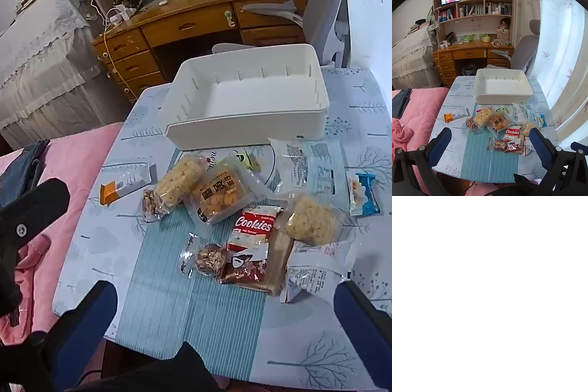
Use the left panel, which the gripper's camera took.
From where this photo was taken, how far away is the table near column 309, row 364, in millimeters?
~280 mm.
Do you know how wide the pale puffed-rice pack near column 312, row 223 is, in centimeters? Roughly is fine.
~6 cm.
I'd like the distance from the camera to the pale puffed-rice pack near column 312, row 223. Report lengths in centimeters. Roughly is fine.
~33 cm.
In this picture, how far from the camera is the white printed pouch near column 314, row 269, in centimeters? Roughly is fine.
~28 cm.
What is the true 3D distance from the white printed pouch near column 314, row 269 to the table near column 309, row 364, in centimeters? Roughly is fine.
~13 cm.
